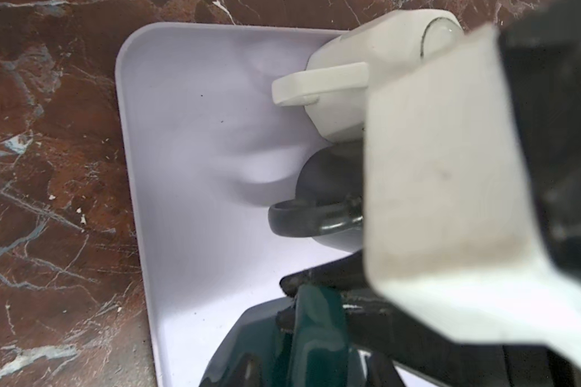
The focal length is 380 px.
Q1. Suppose the white mug near (x=385, y=48) gets towed away from the handle near (x=296, y=90). Which side of the white mug near (x=385, y=48) is at the front, left or right?
A1. right

Q2. Coming at the handle near (x=296, y=90) from the same side as the white mug near (x=385, y=48): is that the right or left in the camera image?
A2. right

